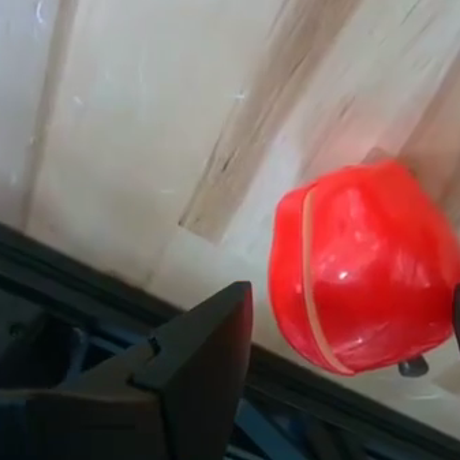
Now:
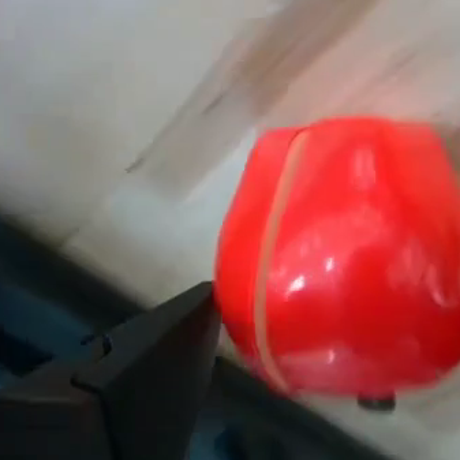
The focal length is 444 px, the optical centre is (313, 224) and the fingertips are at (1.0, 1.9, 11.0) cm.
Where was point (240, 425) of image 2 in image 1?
[308, 416]
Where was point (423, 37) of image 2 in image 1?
[355, 88]
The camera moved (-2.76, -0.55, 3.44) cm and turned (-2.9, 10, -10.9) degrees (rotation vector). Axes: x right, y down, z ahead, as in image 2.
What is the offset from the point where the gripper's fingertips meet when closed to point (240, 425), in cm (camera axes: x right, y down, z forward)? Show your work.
Same point in image 1: (308, 416)
Lens distortion: small
With the camera's turn undone = (308, 416) rotated by (2.9, -10, 10.9) degrees = (196, 382)
Shift in x = 196 - 240 = -44 px
Pixels from centre = 196 - 313 = -117 px
Depth = (focal length * move right - pixels from centre * move ahead) / shift = (444 * (-2.76) - (-117) * 3.44) / (-44) = (-1225.44 - (-402.48)) / (-44) = -822.96 / (-44) = 18.7 cm
Right of the camera = (x - centre x) * depth / focal length = (240 - 313) * 18.7 / 444 = -3.1 cm
Down from the camera = (y - centre y) * depth / focal length = (425 - 224) * 18.7 / 444 = 8.5 cm
From the fingertips = (right, down, depth) - fingertips = (-3.1, 8.5, 18.7) - (1.0, 1.9, 11.0) = (-4.1, 6.6, 7.7) cm
If I closed now, would that point be between the fingertips? no
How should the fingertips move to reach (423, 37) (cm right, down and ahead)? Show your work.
Same point in image 1: (355, 88)
Lens distortion: small
With the camera's turn undone = (355, 88) rotated by (2.9, -10, 10.9) degrees = (305, 67)
Shift in x = 305 - 423 = -118 px
Pixels from centre = 305 - 313 = -8 px
Depth = (focal length * move right - pixels from centre * move ahead) / shift = (444 * (-2.76) - (-8) * 3.44) / (-118) = (-1225.44 - (-27.52)) / (-118) = -1197.92 / (-118) = 10.2 cm
Right of the camera = (x - centre x) * depth / focal length = (423 - 313) * 10.2 / 444 = 2.5 cm
Down from the camera = (y - centre y) * depth / focal length = (37 - 224) * 10.2 / 444 = -4.3 cm
From the fingertips = (right, down, depth) - fingertips = (2.5, -4.3, 10.2) - (1.0, 1.9, 11.0) = (1.5, -6.2, -0.8) cm
If I closed now, would that point be between the fingertips? no
